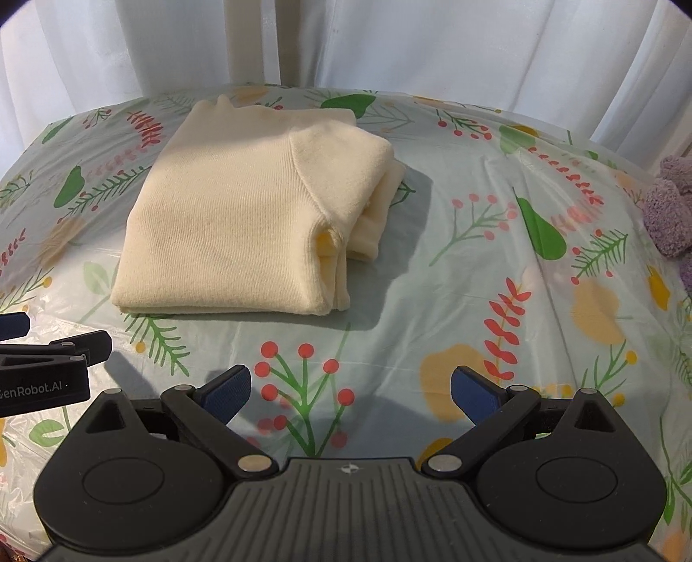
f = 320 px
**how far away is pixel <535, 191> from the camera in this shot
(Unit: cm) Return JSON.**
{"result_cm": 32.9}

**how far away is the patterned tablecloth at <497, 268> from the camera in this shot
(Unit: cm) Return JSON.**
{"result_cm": 26.6}

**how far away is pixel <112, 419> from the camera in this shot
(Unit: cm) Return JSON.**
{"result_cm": 6.9}

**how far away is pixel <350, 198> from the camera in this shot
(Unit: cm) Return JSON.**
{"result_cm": 22.9}

